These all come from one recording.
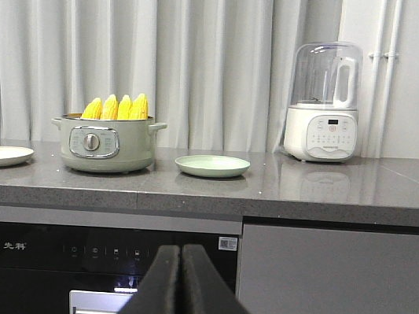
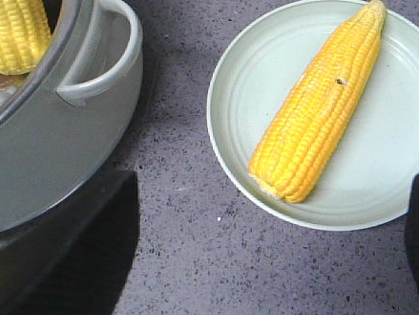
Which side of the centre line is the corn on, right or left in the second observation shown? Right
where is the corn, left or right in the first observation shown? Left
